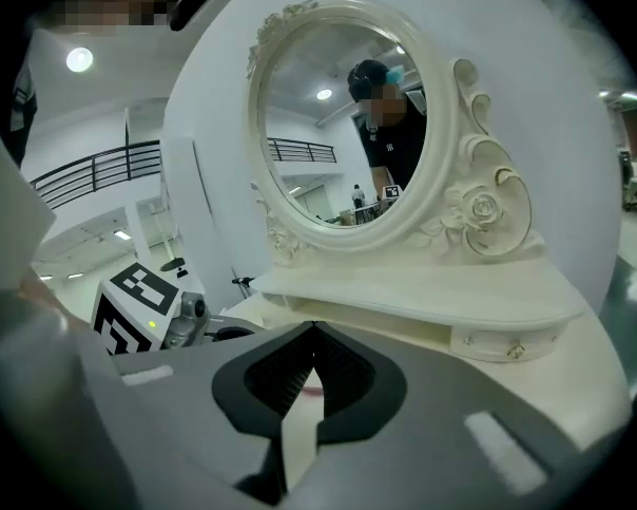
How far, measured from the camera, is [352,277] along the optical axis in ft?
1.126

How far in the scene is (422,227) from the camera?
24.6cm

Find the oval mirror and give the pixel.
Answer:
(345, 117)

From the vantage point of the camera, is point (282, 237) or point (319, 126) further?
point (319, 126)

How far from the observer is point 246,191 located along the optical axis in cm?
61.2

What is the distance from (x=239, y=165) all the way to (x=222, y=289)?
0.855 meters

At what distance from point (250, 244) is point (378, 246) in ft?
2.071

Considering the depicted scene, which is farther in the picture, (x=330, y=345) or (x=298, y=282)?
(x=298, y=282)

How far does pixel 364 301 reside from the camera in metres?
0.246

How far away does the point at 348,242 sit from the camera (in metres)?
0.340

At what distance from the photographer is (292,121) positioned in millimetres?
3289

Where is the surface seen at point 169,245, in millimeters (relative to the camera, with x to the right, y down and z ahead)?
(-3352, -159, 2809)

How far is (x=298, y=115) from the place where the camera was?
10.550ft

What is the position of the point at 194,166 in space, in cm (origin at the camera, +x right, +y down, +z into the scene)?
(-89.1, -62.1, 87.1)

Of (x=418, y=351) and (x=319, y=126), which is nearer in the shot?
(x=418, y=351)

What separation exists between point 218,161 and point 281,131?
139.79 inches

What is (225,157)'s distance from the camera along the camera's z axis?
63.7 cm

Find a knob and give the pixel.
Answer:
(515,351)

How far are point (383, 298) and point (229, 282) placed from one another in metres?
1.132
